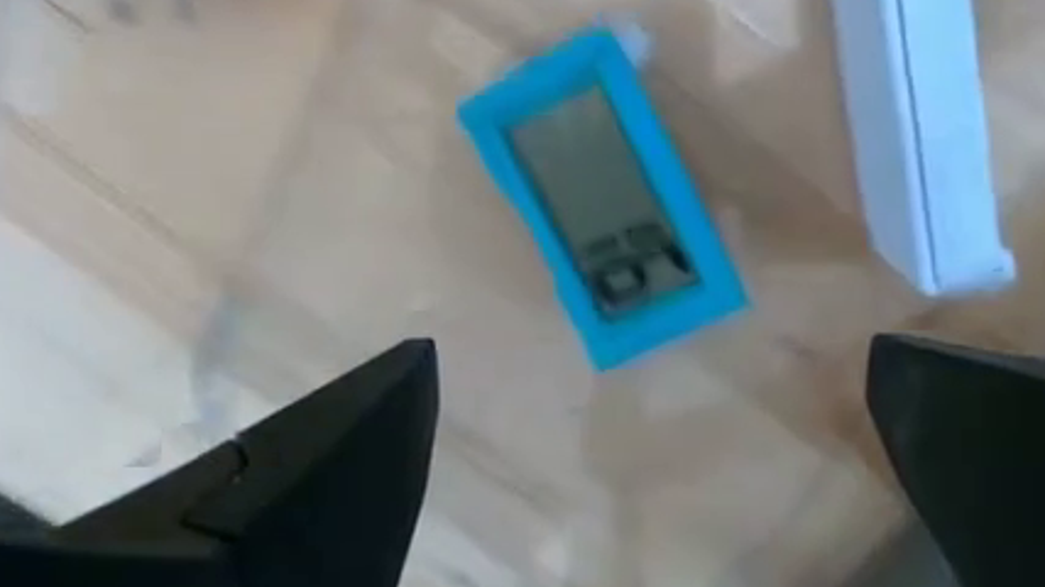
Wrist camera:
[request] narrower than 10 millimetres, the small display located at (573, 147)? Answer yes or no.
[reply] No
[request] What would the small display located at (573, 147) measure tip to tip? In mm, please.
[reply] 44 millimetres
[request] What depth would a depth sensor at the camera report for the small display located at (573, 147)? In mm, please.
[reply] 161 millimetres
